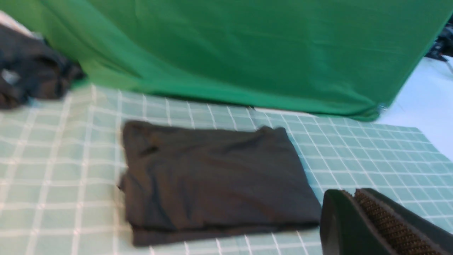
Depth reading at the shirt at pixel (212, 180) in millimeters? Roughly is fine. Tell me briefly.
Answer: Around 508 millimetres.
Longest visible extent of the shirt at pixel (212, 180) in millimeters? Roughly is fine. Tell me briefly.
Answer: 330 millimetres, roughly.
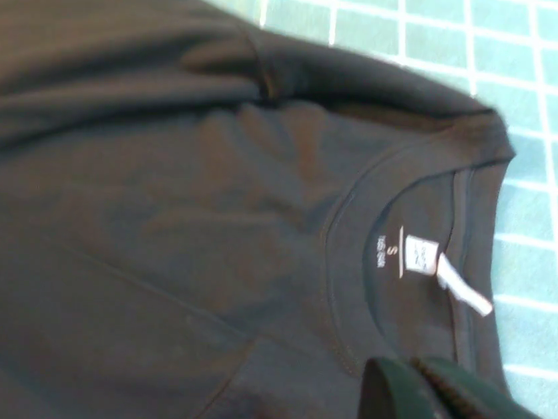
Depth reading at the small white neck label at pixel (421, 254) in millimeters? Roughly is fine. Tell me briefly.
Answer: Around 353 millimetres.
